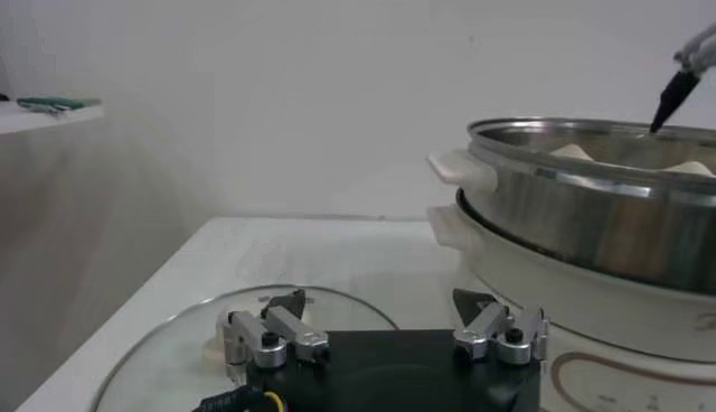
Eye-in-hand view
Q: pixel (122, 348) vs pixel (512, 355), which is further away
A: In this photo, of pixel (122, 348) and pixel (512, 355), the more distant one is pixel (122, 348).
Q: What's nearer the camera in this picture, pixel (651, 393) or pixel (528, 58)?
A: When pixel (651, 393) and pixel (528, 58) are compared by distance to the camera, the closer is pixel (651, 393).
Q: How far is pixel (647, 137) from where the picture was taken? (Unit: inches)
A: Pixel (647, 137) appears at a camera distance of 16.3 inches.
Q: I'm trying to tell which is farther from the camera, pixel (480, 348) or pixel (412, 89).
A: Of pixel (480, 348) and pixel (412, 89), the more distant from the viewpoint is pixel (412, 89).
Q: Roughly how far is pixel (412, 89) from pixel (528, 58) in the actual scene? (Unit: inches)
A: The distance separating pixel (412, 89) and pixel (528, 58) is roughly 7.7 inches.
